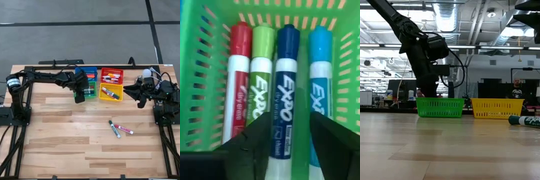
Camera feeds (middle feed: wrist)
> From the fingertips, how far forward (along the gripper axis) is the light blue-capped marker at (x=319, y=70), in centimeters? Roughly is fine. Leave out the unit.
2
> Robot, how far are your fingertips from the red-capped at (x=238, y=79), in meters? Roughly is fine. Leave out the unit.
0.05
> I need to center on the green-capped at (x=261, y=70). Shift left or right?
left
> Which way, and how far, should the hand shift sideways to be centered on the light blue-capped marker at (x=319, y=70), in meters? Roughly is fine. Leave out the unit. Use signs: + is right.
0.02
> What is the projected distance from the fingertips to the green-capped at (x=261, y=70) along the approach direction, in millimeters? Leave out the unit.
22
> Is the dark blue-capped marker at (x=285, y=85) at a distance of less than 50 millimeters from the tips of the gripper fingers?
yes
